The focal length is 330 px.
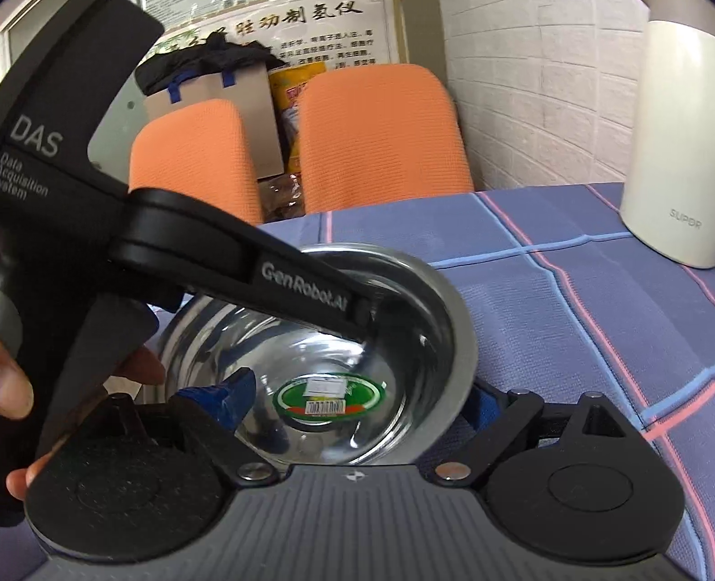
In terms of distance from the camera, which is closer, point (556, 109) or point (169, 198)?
point (169, 198)

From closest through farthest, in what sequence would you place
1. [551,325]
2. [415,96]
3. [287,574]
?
[287,574] → [551,325] → [415,96]

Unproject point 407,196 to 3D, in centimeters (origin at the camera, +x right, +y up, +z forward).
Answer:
(11.4, 21.6, 74.7)

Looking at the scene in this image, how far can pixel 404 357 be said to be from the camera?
149 millimetres

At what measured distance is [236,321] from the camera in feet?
0.55

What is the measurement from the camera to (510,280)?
21.6 cm

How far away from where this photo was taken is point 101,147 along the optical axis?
1.06 metres

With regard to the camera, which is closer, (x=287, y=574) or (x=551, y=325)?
(x=287, y=574)

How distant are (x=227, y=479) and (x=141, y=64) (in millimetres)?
1295

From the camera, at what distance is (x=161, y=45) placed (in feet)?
2.74

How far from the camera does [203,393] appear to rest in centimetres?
9.8

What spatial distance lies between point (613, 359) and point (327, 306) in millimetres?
163

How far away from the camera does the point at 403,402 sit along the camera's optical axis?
0.443 feet

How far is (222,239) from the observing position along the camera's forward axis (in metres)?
0.08

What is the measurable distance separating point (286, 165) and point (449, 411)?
1044mm

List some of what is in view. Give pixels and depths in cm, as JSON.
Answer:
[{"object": "green sticker", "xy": [331, 398], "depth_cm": 14.2}, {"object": "bowl", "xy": [417, 340], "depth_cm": 14.8}]

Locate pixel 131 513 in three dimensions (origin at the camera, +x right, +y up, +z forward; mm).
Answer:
(-37, -36, 37)

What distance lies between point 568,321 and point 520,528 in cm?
17.5
